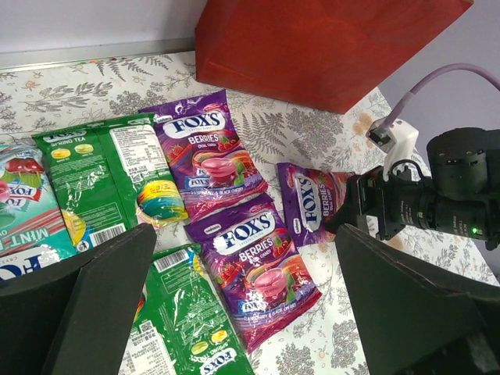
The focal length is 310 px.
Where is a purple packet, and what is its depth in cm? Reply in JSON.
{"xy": [252, 258], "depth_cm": 39.7}
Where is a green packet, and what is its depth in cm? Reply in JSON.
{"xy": [113, 183], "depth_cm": 34.5}
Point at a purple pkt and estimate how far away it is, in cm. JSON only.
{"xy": [216, 173], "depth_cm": 40.8}
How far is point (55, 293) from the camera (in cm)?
7.4
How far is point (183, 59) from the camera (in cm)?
48.8
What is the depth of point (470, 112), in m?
0.668
